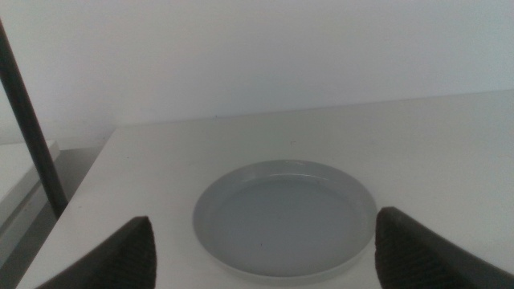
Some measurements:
the thin dark pole camera range: 397 mm
the thin dark pole L-R distance from jaws: left 250 mm
